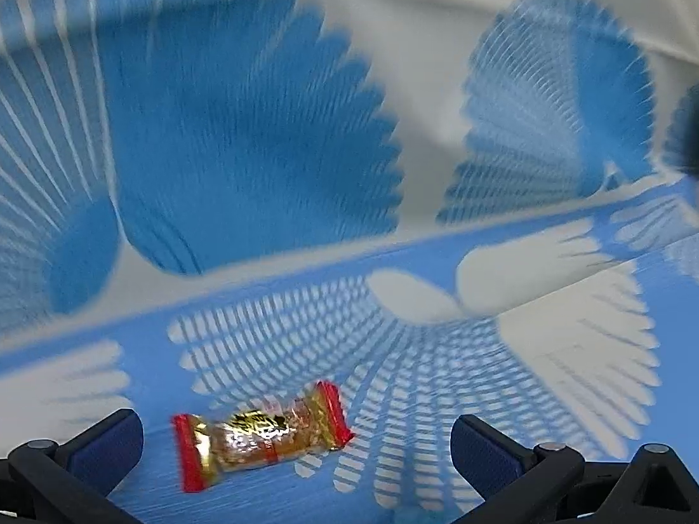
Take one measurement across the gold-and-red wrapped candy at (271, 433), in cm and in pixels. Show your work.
True size: about 6.6 cm
Opposite edges: (179, 455), (344, 416)
Apparent size = sqrt((344 - 179)^2 + (455 - 416)^2) = 170 px
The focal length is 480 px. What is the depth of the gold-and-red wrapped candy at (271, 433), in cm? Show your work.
Depth = focal length * true size / apparent size = 480 * 6.6 / 170 = 18.6 cm
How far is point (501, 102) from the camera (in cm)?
22.3
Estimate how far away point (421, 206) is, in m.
0.23
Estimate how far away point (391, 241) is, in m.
0.24
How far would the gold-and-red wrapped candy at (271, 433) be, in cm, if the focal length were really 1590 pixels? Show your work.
Depth = focal length * true size / apparent size = 1590 * 6.6 / 170 = 61.7 cm
